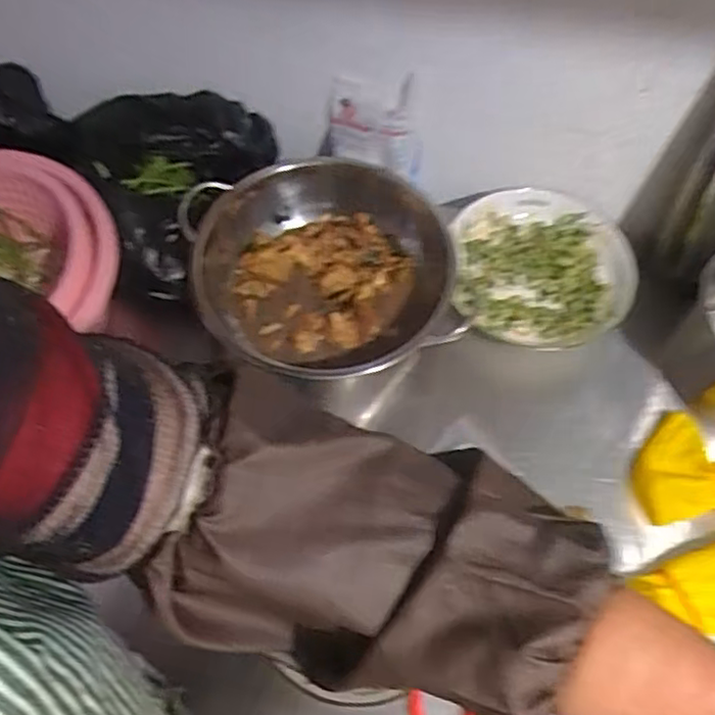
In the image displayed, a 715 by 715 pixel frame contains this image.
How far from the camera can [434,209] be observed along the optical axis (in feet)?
2.451

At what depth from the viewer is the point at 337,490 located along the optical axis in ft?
1.005

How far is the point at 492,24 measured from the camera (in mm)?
593

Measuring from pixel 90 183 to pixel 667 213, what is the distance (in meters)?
0.623

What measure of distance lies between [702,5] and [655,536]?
0.465 metres

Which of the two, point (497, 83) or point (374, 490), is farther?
point (497, 83)

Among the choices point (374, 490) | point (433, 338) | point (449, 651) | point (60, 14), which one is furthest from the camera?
point (60, 14)

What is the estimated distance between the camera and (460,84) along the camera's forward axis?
68.5 centimetres

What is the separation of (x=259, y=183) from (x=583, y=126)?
35.9 centimetres

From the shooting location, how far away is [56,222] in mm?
654

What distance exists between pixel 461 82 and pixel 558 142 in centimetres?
13.4

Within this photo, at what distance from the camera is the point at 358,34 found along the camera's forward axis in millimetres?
654

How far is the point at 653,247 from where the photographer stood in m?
0.760

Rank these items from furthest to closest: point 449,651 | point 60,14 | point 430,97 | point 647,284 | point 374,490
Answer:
point 60,14
point 647,284
point 430,97
point 374,490
point 449,651

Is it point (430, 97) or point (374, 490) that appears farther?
point (430, 97)

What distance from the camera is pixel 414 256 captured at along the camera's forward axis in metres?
0.769

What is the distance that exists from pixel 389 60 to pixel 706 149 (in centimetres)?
34.2

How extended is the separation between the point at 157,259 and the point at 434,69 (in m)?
0.340

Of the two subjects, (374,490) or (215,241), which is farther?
(215,241)

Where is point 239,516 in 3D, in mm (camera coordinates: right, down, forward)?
(-51, 68, 285)

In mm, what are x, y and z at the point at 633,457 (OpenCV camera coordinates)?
(268, 97, 644)

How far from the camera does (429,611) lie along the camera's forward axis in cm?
28.4

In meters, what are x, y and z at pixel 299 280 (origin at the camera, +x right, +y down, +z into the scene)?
(-0.065, -0.086, 0.745)
